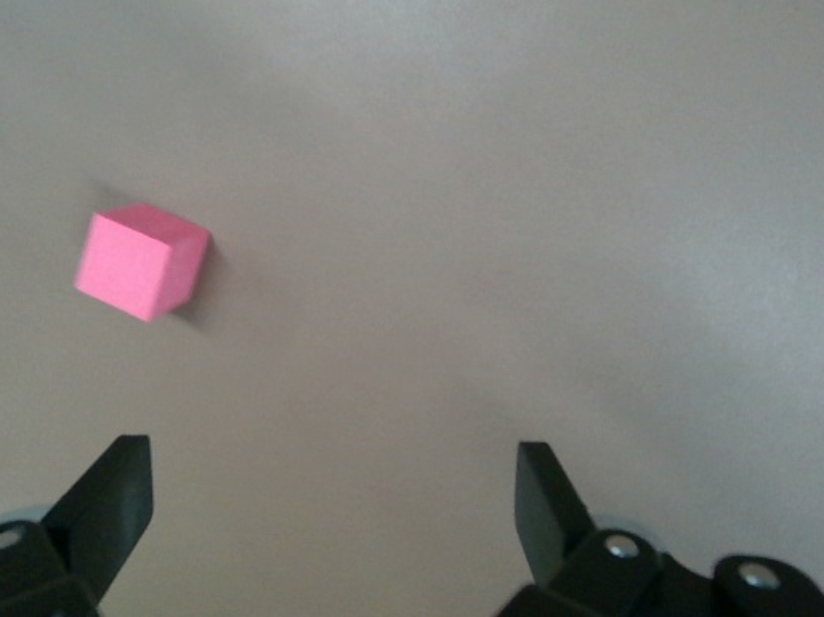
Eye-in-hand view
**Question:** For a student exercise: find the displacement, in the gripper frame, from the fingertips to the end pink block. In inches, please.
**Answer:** The fingertips need to go 5.9 inches left, 1.2 inches up and 10.4 inches forward.

